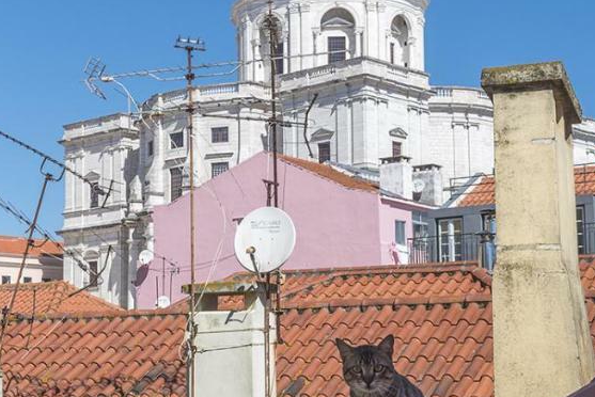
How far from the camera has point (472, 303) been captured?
12.8 metres

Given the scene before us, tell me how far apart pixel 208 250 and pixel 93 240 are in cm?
3499

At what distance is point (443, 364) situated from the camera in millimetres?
11721

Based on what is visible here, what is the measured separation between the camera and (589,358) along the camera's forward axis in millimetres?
9271

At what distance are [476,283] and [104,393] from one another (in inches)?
287

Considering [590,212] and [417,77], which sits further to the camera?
[417,77]

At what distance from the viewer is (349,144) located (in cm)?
6713

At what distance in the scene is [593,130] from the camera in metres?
79.9

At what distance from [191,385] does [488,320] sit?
11.5 ft

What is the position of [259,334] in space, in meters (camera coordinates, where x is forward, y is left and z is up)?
(10.56, 0.36, -1.27)

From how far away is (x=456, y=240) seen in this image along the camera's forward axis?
126 feet

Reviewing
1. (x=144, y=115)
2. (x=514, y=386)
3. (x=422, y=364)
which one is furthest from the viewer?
(x=144, y=115)

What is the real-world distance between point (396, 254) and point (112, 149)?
1705 inches

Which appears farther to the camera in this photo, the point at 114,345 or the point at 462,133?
the point at 462,133

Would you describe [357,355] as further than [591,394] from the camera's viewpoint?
Yes

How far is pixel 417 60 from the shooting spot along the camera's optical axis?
249 ft

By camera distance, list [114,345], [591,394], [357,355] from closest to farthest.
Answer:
[591,394], [357,355], [114,345]

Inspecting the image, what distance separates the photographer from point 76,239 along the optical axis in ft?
236

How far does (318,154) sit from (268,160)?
31.7 meters

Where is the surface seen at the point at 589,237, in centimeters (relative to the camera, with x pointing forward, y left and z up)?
(3410, -843, -115)

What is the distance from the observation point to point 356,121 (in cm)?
6696

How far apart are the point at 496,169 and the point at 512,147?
0.21 metres

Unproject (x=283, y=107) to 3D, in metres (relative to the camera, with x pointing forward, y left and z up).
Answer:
(71.65, 0.91, 5.71)
